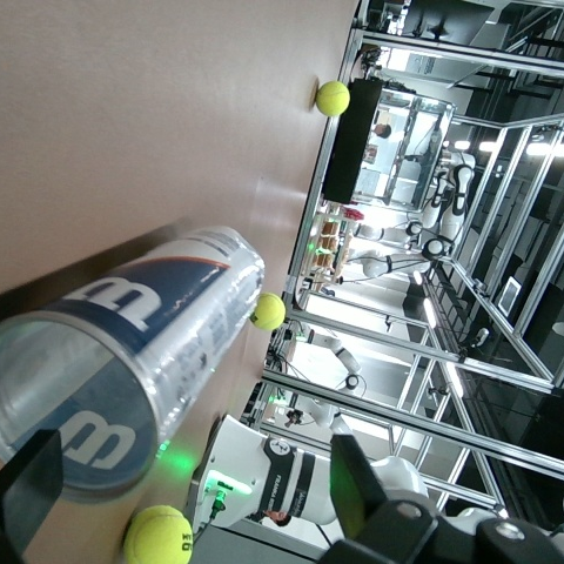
- Gripper pointing at the can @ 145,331 with under 0.95 in of offset from its axis? Write 1 for yes and 0 for no.
- 0
- Where do I need to move, side to side and up and down, to be pointing at the ball @ 160,535? Use a full sentence.
- Pointing the fingers straight at the ball @ 160,535 calls for a shift of 2.0 in to the left and 7.5 in down.
- How much farther forward along the tool axis is the ball @ 160,535 than the fingertips? Use a full sentence.
- To be level with the ball @ 160,535, the gripper must still advance 9.5 in.
